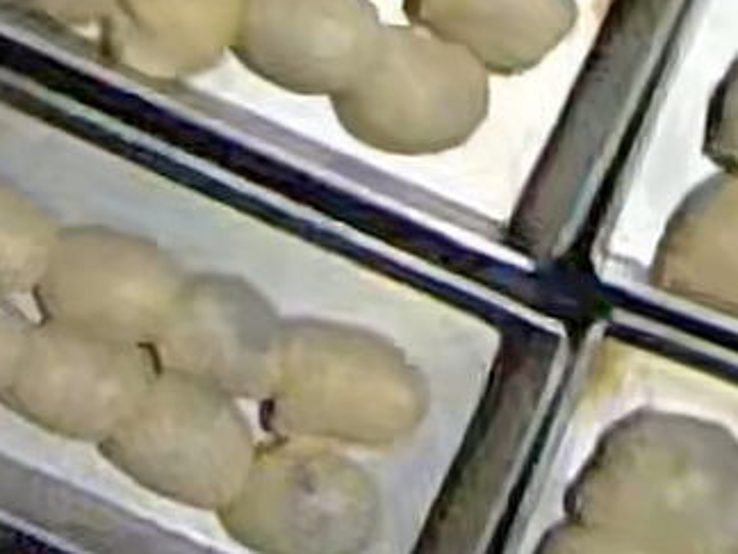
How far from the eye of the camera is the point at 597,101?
537mm

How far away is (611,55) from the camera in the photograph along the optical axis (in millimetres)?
537

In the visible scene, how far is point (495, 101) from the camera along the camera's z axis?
544 millimetres

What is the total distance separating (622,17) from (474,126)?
0.181ft

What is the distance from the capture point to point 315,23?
515mm

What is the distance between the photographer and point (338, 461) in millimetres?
546

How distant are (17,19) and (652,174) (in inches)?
8.00

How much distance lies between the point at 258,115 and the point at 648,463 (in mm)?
157

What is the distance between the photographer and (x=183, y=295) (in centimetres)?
54.3

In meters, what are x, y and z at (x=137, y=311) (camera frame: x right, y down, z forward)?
(-0.071, 0.010, 0.543)

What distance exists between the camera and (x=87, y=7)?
51.5 centimetres

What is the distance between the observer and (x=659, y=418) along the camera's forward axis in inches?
21.47

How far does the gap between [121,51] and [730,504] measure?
0.741 feet

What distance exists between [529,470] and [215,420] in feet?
0.320

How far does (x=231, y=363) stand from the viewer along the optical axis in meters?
0.545

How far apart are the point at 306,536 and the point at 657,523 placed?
0.346ft

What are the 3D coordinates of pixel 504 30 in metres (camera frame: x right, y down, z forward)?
(0.039, -0.071, 0.519)

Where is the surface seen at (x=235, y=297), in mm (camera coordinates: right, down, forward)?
(-41, 6, 544)
